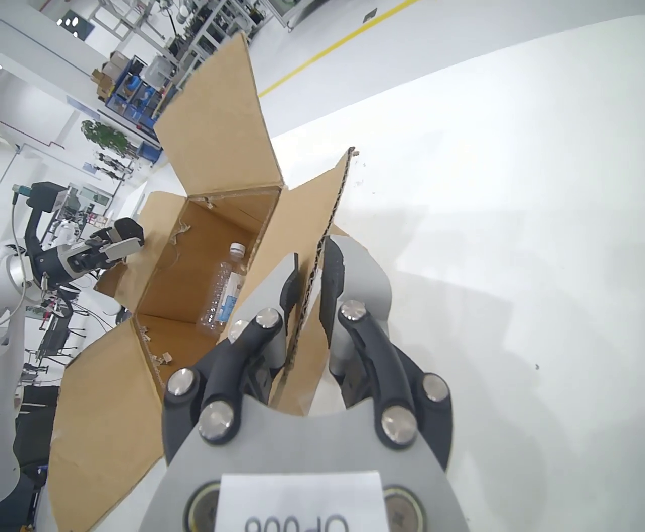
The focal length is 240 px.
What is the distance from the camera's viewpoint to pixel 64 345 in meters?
3.91

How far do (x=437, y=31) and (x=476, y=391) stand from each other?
179.2 centimetres

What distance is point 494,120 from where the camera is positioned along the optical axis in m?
0.26

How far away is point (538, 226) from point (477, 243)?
52 millimetres

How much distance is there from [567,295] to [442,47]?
5.171ft

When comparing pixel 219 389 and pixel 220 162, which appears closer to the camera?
pixel 219 389

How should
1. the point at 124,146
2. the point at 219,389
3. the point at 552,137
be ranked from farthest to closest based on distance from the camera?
1. the point at 124,146
2. the point at 552,137
3. the point at 219,389

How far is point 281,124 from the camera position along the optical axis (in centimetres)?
205.7

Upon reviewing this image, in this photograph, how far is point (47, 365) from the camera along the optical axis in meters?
3.70

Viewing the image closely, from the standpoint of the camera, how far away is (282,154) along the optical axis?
0.58 m

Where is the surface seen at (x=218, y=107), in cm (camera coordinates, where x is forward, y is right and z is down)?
(24.1, -9.4, -15.7)

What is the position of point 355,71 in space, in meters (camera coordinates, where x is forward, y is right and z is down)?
(1.590, 0.305, -1.296)

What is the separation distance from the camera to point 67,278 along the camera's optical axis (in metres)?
0.34

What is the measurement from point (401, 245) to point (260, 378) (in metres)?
0.26

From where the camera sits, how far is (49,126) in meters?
4.58

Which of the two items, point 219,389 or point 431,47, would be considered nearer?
point 219,389

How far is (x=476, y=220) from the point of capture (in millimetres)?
245

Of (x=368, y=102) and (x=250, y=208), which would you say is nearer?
(x=250, y=208)

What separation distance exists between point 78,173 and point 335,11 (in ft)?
20.46

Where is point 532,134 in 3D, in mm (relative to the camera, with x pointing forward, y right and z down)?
(231, 233, -132)

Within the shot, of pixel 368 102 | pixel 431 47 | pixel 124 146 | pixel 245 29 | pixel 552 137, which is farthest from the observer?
pixel 124 146

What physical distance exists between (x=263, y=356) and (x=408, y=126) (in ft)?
1.28

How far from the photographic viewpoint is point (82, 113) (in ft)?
15.41
